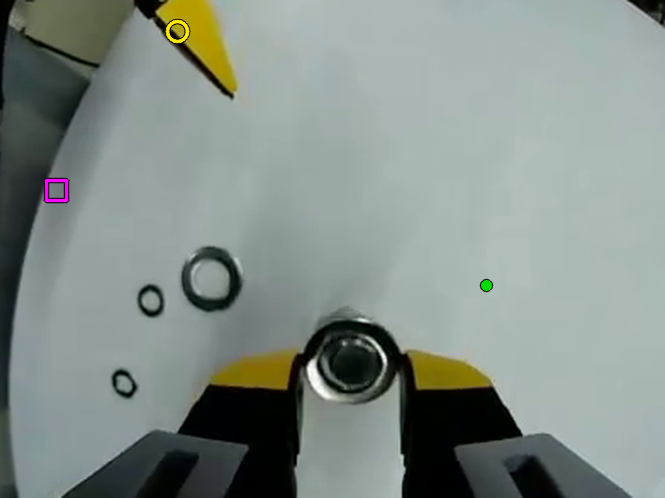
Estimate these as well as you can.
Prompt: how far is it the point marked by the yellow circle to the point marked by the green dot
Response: About 7.7 inches

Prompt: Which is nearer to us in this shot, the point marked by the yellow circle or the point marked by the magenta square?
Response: The point marked by the yellow circle

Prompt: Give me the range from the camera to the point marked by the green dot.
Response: About 7.5 inches

